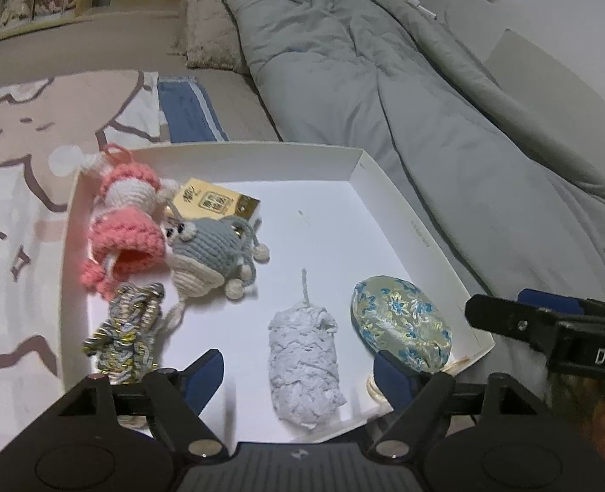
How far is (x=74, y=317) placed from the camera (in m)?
0.17

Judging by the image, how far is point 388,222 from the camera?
0.35 m

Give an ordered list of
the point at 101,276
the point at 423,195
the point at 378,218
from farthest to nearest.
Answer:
the point at 378,218, the point at 423,195, the point at 101,276

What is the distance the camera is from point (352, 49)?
0.53 meters

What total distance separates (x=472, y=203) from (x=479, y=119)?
0.25 metres

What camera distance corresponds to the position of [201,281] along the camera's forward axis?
211mm

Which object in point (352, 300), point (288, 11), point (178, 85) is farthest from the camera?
point (288, 11)

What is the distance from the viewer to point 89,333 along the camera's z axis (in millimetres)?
182

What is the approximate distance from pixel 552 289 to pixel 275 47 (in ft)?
1.84

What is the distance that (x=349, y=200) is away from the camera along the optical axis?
0.38 m

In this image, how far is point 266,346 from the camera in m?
0.23

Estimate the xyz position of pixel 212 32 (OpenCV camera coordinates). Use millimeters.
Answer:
(-198, -488, 580)

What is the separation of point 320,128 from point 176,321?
0.32 metres

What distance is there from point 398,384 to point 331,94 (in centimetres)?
41.9

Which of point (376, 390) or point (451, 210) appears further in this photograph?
point (451, 210)

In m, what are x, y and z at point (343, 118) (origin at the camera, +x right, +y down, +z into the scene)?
(0.054, -0.174, 0.405)

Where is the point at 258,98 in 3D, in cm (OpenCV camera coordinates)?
(-8.4, -28.8, 56.5)

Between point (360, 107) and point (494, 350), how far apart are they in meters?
0.34

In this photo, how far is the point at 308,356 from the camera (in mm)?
184

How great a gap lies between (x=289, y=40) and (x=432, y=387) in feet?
1.97

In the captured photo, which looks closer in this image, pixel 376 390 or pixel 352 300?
pixel 376 390

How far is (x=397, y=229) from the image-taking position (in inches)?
13.30
